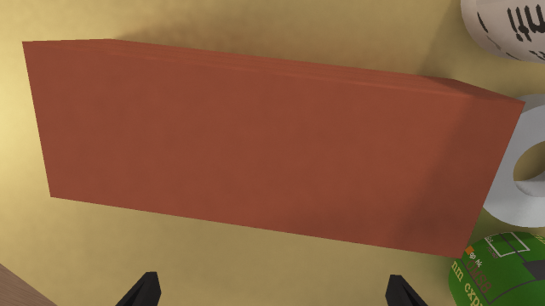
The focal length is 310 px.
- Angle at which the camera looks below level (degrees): 68
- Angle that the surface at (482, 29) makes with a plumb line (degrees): 1
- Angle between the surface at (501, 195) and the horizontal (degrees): 0
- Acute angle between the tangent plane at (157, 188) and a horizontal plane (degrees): 0
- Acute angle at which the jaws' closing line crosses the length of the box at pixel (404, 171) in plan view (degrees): 6
